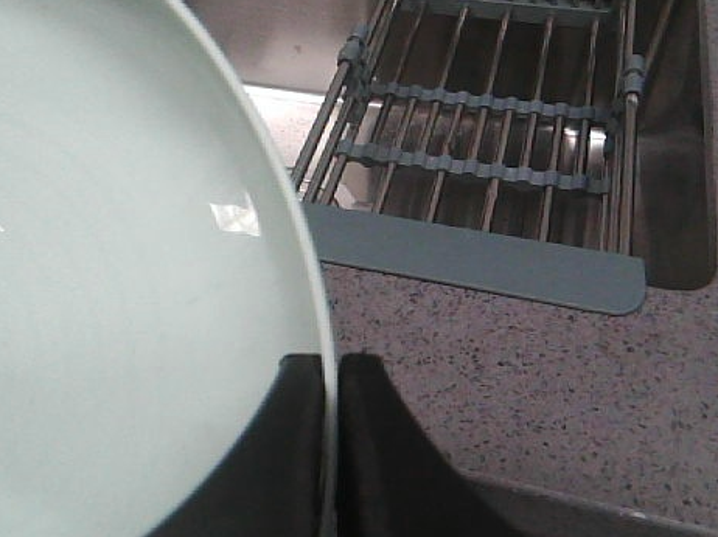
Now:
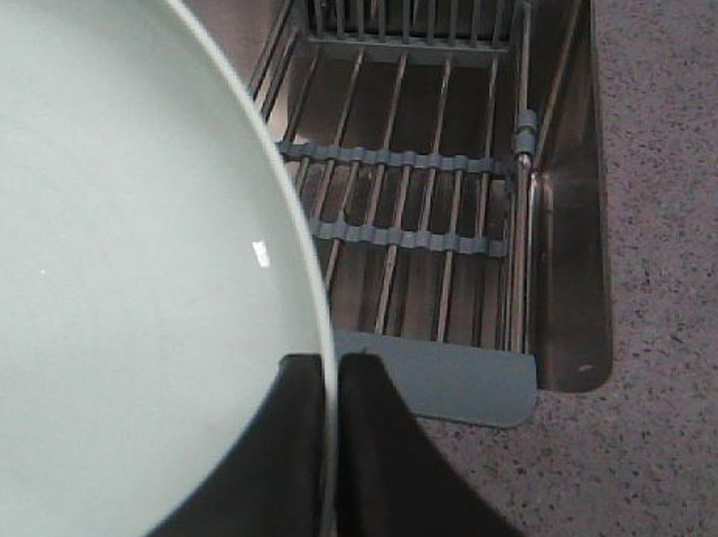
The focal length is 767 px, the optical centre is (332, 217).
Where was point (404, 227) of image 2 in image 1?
[506, 163]
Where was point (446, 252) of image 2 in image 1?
[547, 186]
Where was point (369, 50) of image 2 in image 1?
[473, 6]
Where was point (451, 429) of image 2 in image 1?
[565, 313]
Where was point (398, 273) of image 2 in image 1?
[500, 202]
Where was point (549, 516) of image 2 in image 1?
[655, 386]
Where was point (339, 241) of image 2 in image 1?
[444, 172]
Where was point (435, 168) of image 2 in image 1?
[537, 113]
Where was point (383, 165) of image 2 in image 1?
[486, 108]
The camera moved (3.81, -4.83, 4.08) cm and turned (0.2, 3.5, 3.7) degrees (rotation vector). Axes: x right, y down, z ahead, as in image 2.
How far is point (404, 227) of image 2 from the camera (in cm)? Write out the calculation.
Same point in image 1: (506, 163)
Lens distortion: small
With the camera's turn undone = (506, 163) rotated by (-0.2, -3.5, -3.7) degrees = (454, 157)
Disparity in y = 157 - 227 = -70 px
Pixels from centre = 157 - 217 = -60 px
Depth = (focal length · move down - pixels from centre · move ahead) / disparity = (767 · (-4.83) - (-60) · 4.08) / (-70) = (-3704.61 - (-244.8)) / (-70) = -3459.81 / (-70) = 49.4 cm
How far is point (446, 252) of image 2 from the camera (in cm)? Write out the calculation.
Same point in image 1: (547, 186)
Lens distortion: small
With the camera's turn undone = (547, 186) rotated by (-0.2, -3.5, -3.7) degrees = (495, 177)
Disparity in y = 177 - 252 = -75 px
Pixels from centre = 177 - 217 = -40 px
Depth = (focal length · move down - pixels from centre · move ahead) / disparity = (767 · (-4.83) - (-40) · 4.08) / (-75) = (-3704.61 - (-163.2)) / (-75) = -3541.41 / (-75) = 47.2 cm
